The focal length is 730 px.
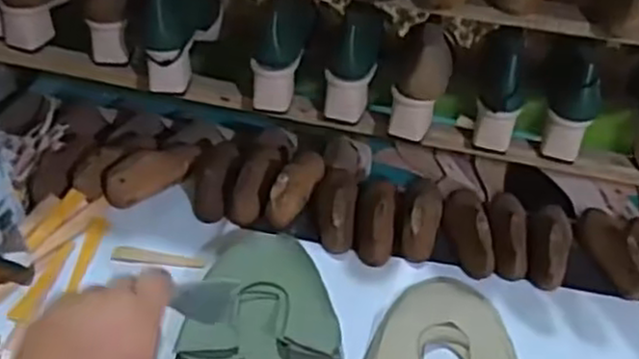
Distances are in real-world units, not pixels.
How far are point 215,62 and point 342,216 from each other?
0.621 m

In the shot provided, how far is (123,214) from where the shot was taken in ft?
3.148

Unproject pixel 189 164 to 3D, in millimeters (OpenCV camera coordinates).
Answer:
(-175, -21, 1000)

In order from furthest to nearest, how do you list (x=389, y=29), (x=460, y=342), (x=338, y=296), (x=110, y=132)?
(x=110, y=132), (x=389, y=29), (x=338, y=296), (x=460, y=342)

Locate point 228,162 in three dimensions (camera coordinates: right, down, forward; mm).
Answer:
(-120, -23, 981)

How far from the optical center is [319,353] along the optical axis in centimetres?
77.2

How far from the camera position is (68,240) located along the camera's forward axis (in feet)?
3.034

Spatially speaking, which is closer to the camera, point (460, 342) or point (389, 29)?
point (460, 342)

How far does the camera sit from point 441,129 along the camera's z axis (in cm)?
91.8

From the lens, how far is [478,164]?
1205mm

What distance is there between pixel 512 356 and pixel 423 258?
15.6 cm

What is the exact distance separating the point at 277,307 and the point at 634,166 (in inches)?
18.47

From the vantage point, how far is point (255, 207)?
3.090 ft

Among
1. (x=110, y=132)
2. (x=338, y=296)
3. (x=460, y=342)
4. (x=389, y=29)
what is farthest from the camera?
(x=110, y=132)

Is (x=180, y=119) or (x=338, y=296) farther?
(x=180, y=119)

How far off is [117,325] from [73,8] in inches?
27.41

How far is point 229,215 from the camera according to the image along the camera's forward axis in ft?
3.079

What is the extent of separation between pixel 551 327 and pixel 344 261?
10.35 inches

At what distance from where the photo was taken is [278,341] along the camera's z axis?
31.05 inches

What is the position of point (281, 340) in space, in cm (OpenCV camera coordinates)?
(-4.0, 17.2, 78.5)

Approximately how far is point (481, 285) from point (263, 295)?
26.2cm

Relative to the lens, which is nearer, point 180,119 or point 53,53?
point 53,53

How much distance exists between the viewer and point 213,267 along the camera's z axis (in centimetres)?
87.2
